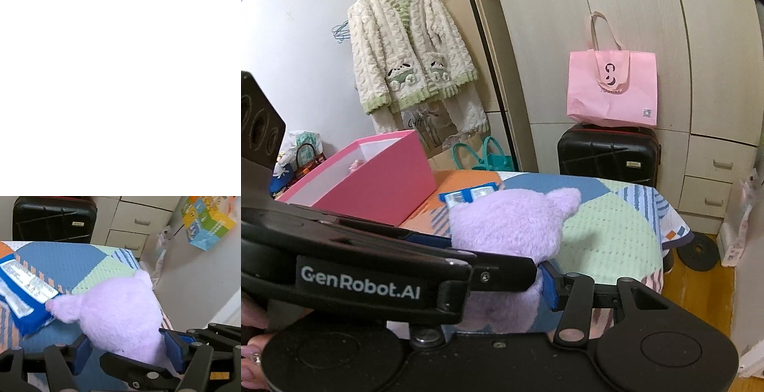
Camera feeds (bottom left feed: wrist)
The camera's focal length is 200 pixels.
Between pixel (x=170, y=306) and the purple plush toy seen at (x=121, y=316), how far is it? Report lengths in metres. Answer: 1.016
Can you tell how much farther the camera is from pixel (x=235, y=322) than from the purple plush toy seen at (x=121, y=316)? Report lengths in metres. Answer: 0.688
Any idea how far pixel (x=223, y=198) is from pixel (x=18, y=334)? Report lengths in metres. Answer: 0.831
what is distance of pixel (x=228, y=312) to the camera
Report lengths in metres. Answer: 0.774
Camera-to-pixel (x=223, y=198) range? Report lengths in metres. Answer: 0.678
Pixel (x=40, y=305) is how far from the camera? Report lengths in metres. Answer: 0.217
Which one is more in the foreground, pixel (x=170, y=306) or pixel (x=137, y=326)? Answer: pixel (x=137, y=326)
